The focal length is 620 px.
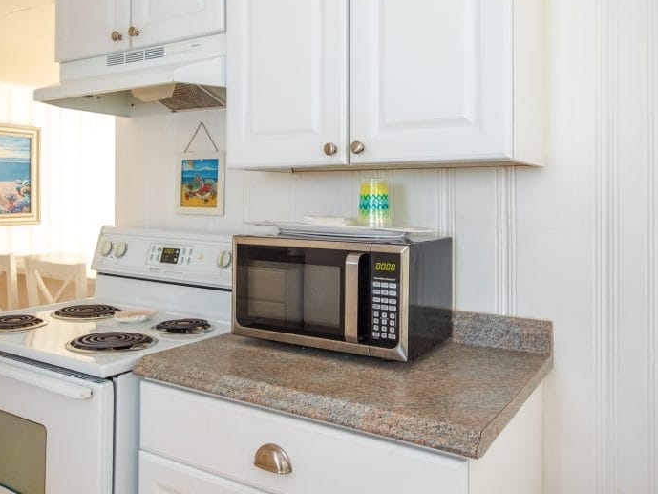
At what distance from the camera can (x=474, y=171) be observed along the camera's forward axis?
1645 millimetres

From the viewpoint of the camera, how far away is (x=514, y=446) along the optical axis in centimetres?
130

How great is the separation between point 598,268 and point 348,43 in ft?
2.63

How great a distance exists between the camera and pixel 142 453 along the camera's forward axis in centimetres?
145

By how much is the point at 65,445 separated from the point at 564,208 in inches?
53.0

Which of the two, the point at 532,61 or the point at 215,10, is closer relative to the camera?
the point at 532,61

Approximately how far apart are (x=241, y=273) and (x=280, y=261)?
14 cm

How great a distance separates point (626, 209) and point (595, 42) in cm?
40

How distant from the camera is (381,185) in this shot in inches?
64.8

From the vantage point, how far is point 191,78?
1747mm

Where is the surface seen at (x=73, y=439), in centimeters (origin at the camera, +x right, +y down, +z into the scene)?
(-61, 46, 146)

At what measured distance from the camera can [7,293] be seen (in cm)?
330

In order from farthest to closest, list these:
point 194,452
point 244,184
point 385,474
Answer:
point 244,184 → point 194,452 → point 385,474

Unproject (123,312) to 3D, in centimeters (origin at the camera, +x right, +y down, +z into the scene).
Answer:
(-69, 22, 205)

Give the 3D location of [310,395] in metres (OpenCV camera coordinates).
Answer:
(-0.04, 0.28, 1.18)

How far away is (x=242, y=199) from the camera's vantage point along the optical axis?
6.92 ft

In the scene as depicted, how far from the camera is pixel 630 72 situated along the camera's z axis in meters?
1.45

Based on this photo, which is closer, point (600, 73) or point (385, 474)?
point (385, 474)

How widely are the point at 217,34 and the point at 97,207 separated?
3984mm

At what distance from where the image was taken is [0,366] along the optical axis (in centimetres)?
160

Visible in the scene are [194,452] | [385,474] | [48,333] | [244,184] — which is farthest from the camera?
[244,184]

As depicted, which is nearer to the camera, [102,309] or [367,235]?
[367,235]

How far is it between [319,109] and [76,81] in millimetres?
1039
